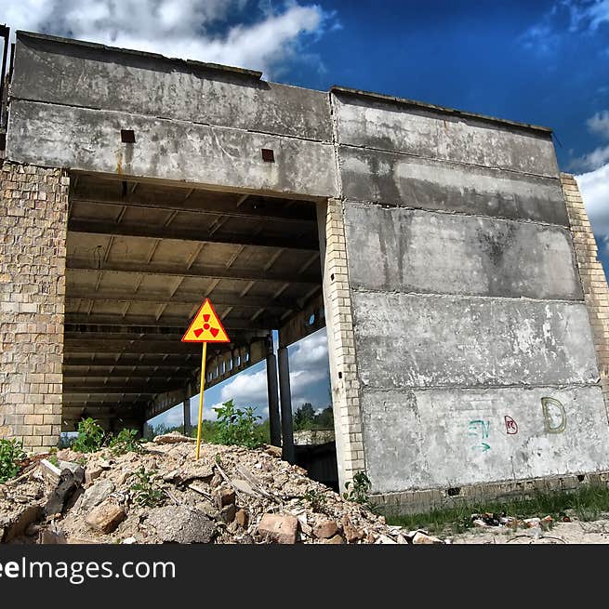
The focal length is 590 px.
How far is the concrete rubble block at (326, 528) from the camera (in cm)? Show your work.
Endpoints: (312, 529), (340, 529)
Physical size ≈ 32.8 cm
Apparent size = 340 - 312 = 28 px
Depth = focal length × physical size / apparent size = 590 × 32.8 / 28 = 691.1 cm
